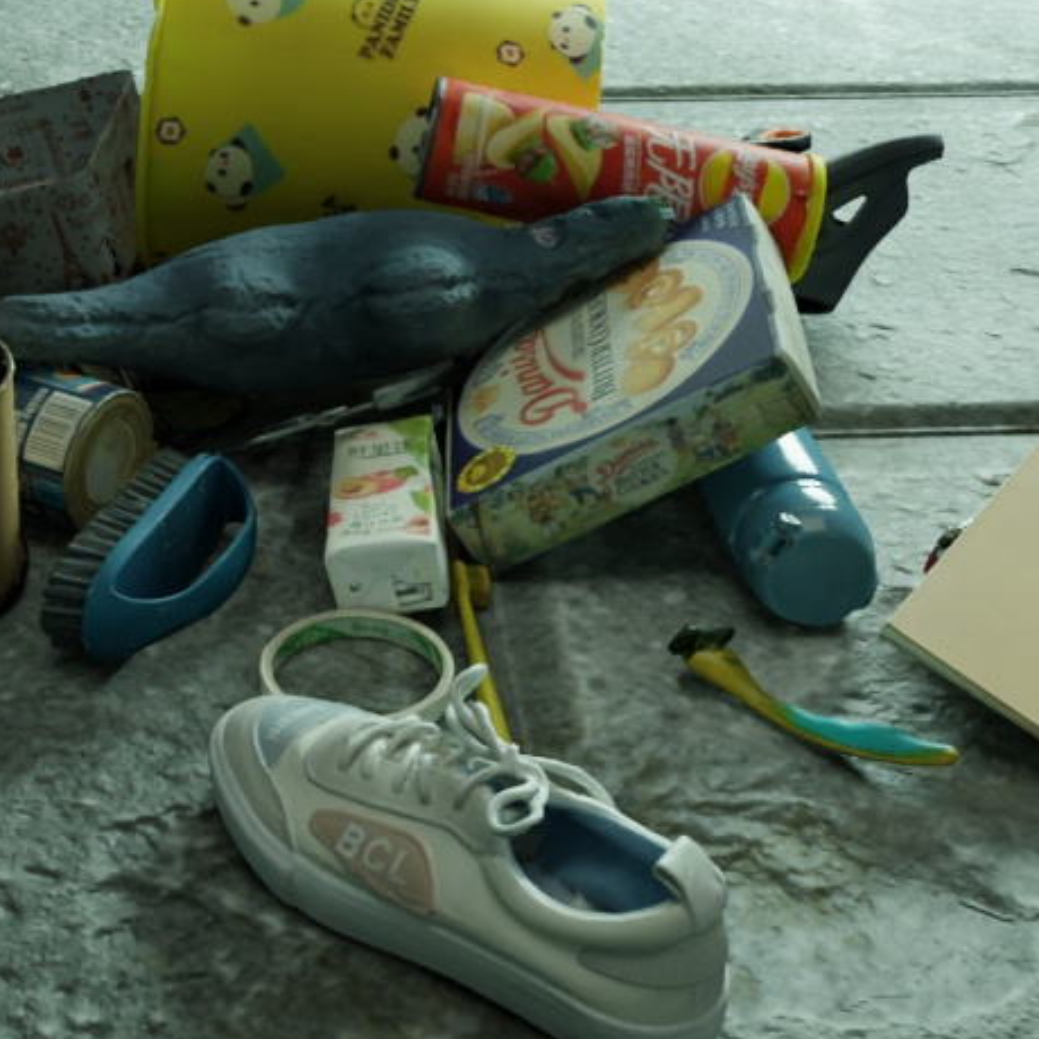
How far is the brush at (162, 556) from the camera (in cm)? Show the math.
Edge pixels: (237, 466), (58, 647)
Real size parallel to the image plane ≈ 11.8 cm
Apparent size = √((237 - 58)² + (647 - 466)²) = 255 px
Focal length ≈ 2070 px
Distance from the camera = focal length · real size / apparent size = 2070 · 11.8 / 255 = 95.8 cm
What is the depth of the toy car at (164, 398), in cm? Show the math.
Edge pixels: (0, 304), (215, 433)
Real size parallel to the image plane ≈ 14.2 cm
Apparent size = √((215 - 0)² + (433 - 304)²) = 251 px
Distance from the camera = focal length · real size / apparent size = 2070 · 14.2 / 251 = 117.1 cm
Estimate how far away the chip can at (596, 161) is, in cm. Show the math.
Edge pixels: (426, 137), (823, 218)
Real size parallel to the image plane ≈ 21.9 cm
Apparent size = √((823 - 426)² + (218 - 137)²) = 405 px
Distance from the camera = focal length · real size / apparent size = 2070 · 21.9 / 405 = 111.9 cm
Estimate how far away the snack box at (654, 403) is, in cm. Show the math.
Edge pixels: (444, 488), (797, 304)
Real size parallel to the image plane ≈ 19.9 cm
Apparent size = √((797 - 444)² + (488 - 304)²) = 398 px
Distance from the camera = focal length · real size / apparent size = 2070 · 19.9 / 398 = 103.5 cm
